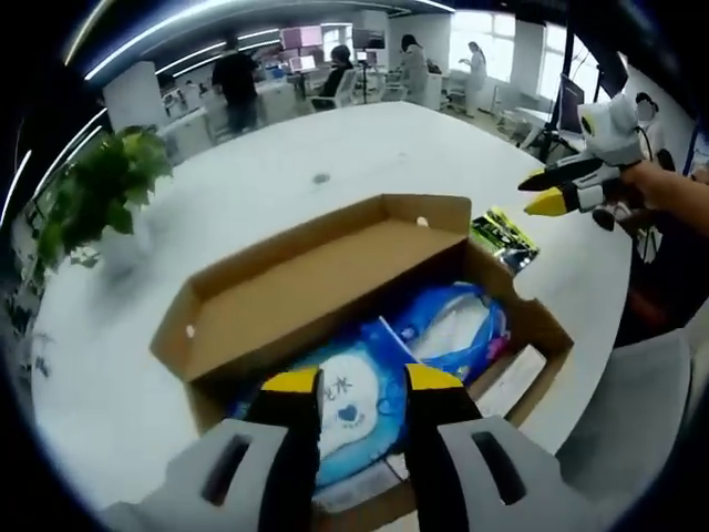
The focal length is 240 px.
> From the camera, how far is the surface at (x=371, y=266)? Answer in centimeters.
21.6
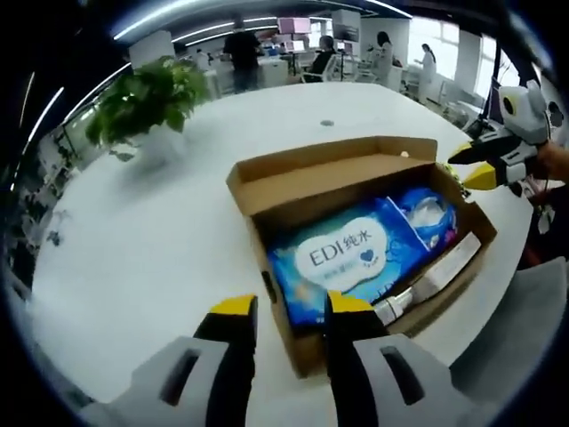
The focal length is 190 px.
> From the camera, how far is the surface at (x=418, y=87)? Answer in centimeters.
298.4
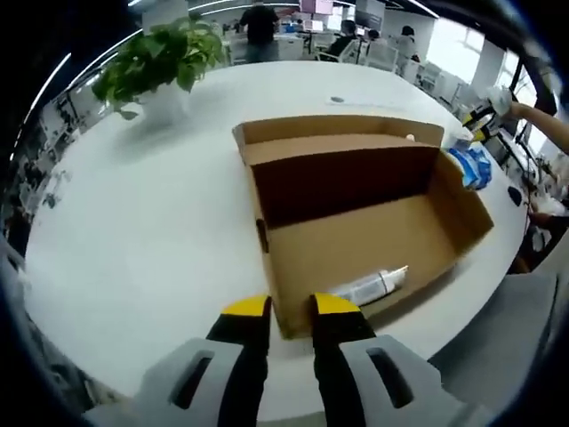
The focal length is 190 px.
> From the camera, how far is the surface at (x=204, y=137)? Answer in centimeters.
34.9
